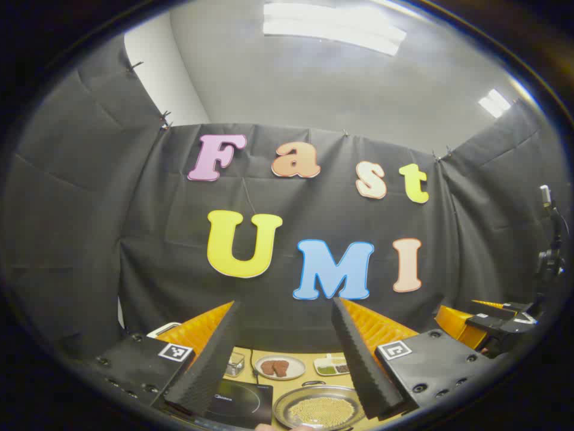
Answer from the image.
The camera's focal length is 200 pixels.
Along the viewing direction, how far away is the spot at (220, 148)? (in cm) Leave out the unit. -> 108.2
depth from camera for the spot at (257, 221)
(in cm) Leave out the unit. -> 88.0
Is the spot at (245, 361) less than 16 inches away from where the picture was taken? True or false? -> false
